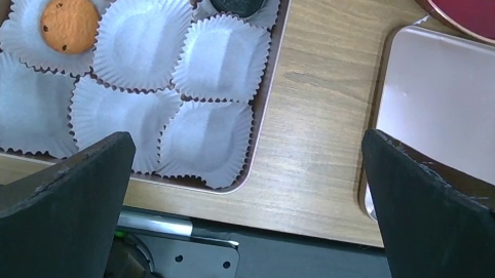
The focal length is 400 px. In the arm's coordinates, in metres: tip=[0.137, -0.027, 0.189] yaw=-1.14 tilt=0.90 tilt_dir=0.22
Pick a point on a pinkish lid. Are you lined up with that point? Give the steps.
Pinkish lid: at (452, 110)
Where the gripper would land if lowered straight down: (196, 116)
Offset right in the picture ≈ 0.248 m
Offset up in the picture ≈ -0.001 m
Picture right, in the arm's axes = (cos(yaw), sin(yaw)) = (cos(-1.14), sin(-1.14)) = (0.418, -0.909)
Picture up, in the arm's axes = (-sin(yaw), cos(yaw)) = (0.909, 0.418)
Move = offset right × picture right + offset up × picture up = 0.248 × (0.418, -0.909) + (-0.001) × (0.909, 0.418) = (0.103, -0.226) m
Target = tip + move = (0.137, -0.027) + (0.103, -0.226) = (0.240, -0.253) m
Distance to move = √(0.103² + (-0.226)²) = 0.248 m
Lined up (within 0.02 m)? 0.248 ≥ 0.02, so no
